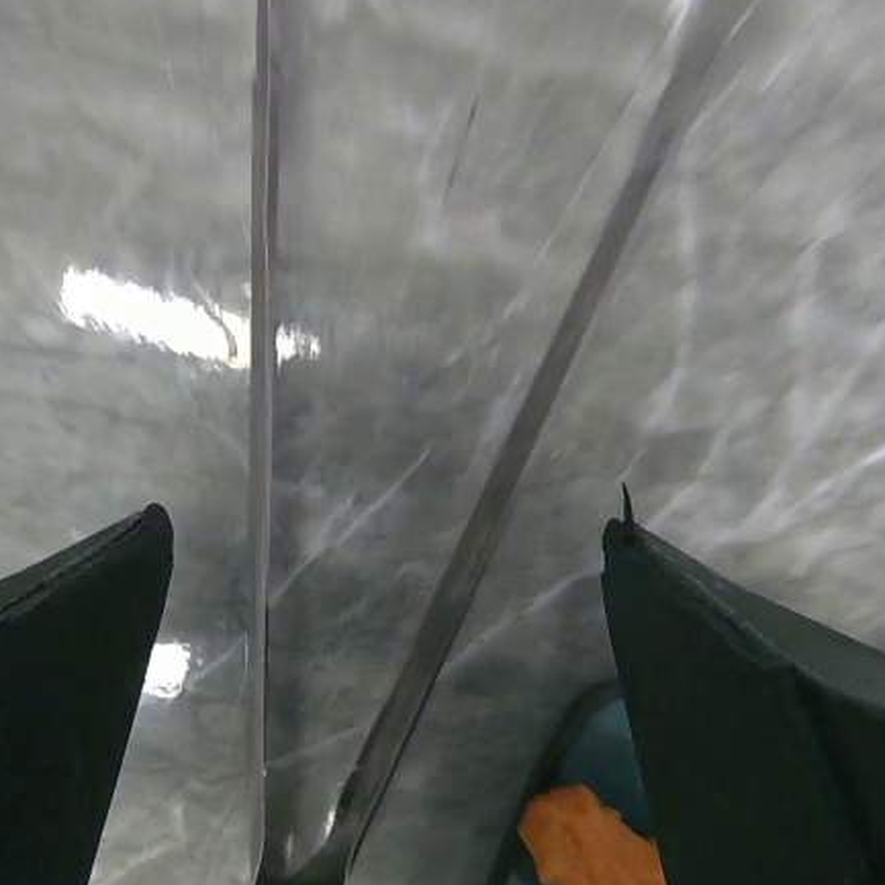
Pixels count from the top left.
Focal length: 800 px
Guess how far the dark teal plate at (589, 751) is from the lens.
=> 18.1 centimeters
By how much, and which way, is the dark teal plate at (589, 751) off to the side of the gripper?
=> Right 4.6 centimeters
